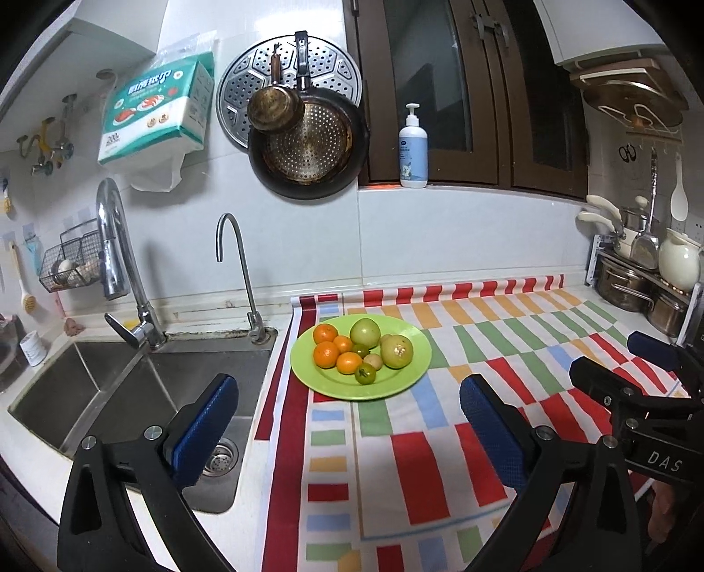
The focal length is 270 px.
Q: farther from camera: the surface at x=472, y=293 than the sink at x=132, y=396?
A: yes
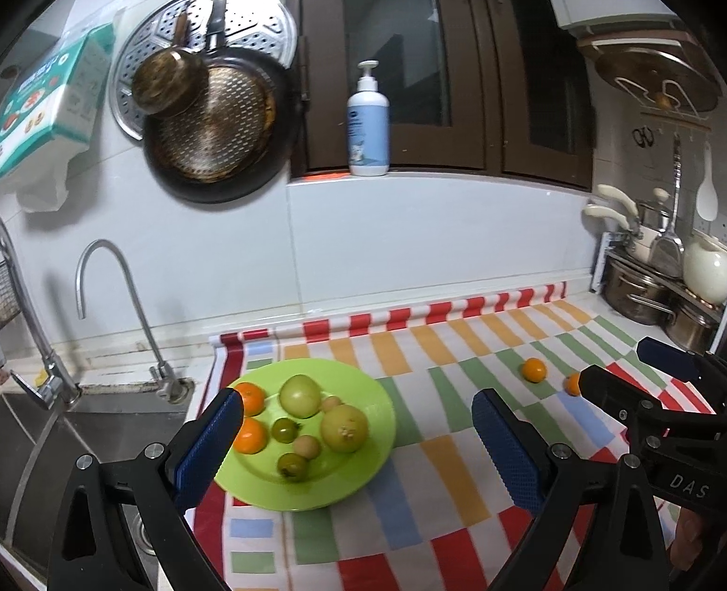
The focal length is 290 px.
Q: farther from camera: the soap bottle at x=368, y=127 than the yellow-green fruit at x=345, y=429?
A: yes
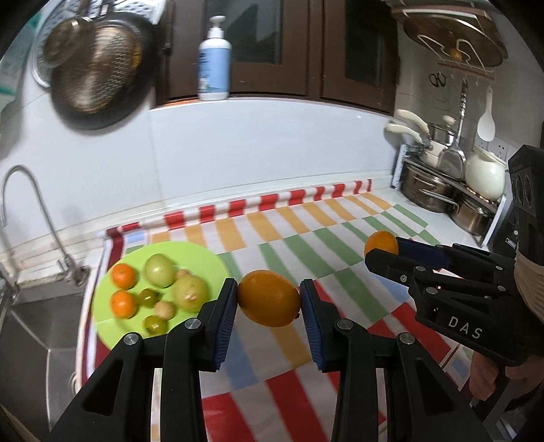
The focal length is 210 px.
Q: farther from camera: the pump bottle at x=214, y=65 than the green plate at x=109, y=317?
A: yes
